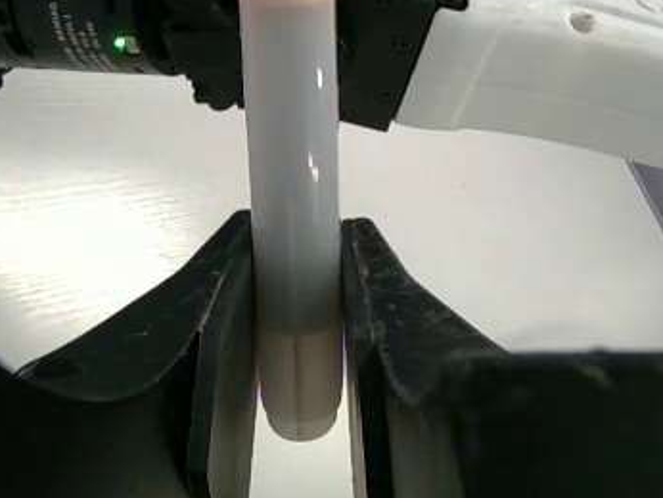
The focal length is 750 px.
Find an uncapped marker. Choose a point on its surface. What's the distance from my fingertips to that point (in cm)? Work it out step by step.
Where the fingertips would meet: at (303, 228), depth ≈ 14.9 cm
Uncapped marker: at (290, 41), depth ≈ 10.4 cm
Ahead = object depth - fingertip depth = 10.4 - 14.9 = -4.5 cm
Right of the fingertips ≈ 0.0 cm
Down from the fingertips ≈ -3.1 cm
Straight-line distance = √(ahead² + right² + down²) = √((-4.5)² + 0.0² + (-3.1)²) = 5.5 cm
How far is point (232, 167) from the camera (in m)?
0.477
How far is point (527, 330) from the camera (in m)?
0.574
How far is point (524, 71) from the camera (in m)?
0.237
